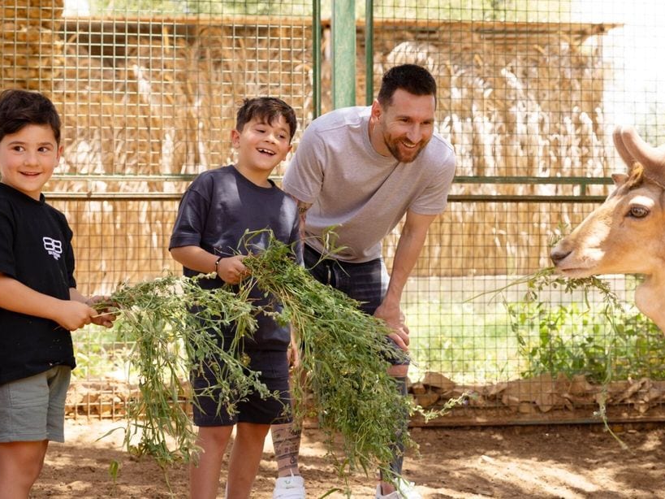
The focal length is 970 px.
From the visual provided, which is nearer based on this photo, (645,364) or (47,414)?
(47,414)

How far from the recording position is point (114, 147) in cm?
696

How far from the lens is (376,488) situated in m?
4.97

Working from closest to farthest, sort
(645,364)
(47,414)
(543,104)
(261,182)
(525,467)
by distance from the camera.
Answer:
1. (47,414)
2. (261,182)
3. (525,467)
4. (645,364)
5. (543,104)

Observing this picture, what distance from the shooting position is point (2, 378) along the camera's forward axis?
3.25m

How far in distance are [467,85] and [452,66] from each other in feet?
0.75

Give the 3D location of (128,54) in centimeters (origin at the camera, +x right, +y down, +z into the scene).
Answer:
(-180, -172, 866)

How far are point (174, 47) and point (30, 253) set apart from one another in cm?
364

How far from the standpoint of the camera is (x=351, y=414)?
360cm

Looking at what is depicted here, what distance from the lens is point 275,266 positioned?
3589 mm

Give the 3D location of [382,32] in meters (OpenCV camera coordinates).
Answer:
(0.42, -1.79, 8.06)

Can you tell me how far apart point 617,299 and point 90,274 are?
4.11 meters

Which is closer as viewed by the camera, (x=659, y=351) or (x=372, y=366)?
(x=372, y=366)

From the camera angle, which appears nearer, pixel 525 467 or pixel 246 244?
pixel 246 244

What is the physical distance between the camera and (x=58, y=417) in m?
3.46

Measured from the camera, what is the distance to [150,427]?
3348mm

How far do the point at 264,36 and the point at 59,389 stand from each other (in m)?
4.07

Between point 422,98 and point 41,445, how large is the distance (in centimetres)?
213

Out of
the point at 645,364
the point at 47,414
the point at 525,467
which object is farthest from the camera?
the point at 645,364

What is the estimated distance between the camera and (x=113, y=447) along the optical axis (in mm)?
6153

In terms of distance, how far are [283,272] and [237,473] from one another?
0.99 m

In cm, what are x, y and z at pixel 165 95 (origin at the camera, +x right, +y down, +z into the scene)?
(-123, -113, 722)

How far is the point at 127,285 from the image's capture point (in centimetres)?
347
